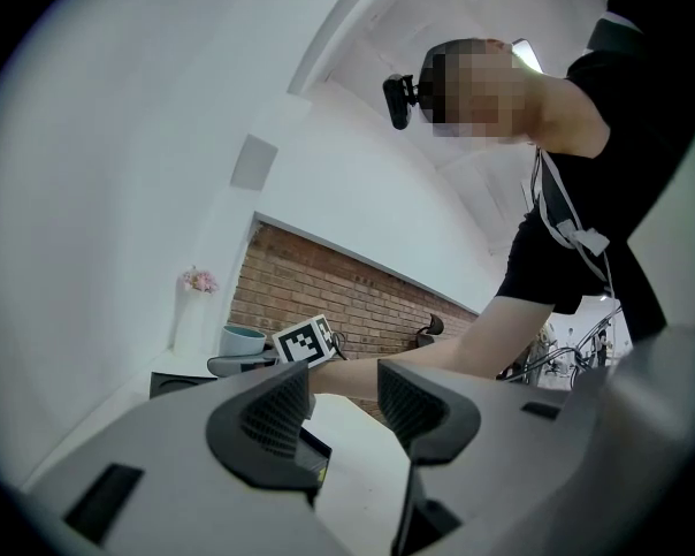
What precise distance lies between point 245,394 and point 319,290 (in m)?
0.93

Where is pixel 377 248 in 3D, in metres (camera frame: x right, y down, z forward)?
(0.198, -0.195, 1.112)

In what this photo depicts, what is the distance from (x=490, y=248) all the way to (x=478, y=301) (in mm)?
1472

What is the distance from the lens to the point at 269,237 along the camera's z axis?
85.4 centimetres

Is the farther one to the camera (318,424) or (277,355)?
(318,424)

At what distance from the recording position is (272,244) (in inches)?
33.79

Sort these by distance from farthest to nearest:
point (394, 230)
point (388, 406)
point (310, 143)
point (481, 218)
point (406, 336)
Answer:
point (481, 218)
point (406, 336)
point (394, 230)
point (310, 143)
point (388, 406)

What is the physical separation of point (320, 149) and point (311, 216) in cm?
48.2

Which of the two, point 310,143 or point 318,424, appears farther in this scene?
point 310,143

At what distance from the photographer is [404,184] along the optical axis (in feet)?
4.50

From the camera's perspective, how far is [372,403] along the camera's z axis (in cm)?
107.3

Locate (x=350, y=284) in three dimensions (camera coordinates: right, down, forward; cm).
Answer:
(1.9, 4.4, 111.1)

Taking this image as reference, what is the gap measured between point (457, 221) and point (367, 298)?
5.679 ft

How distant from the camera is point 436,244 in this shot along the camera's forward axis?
1.56 metres

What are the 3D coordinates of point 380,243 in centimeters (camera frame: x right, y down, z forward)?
(21.7, -22.9, 112.6)

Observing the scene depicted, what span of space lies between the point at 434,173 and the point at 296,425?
242.0 cm

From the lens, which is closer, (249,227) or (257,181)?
(257,181)

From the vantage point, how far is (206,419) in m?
0.04

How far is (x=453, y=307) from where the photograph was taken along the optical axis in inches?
75.50

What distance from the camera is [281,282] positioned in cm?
87.2

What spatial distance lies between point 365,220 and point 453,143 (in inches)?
64.02

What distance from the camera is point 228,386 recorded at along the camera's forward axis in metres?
0.07

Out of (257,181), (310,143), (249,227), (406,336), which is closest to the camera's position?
(257,181)
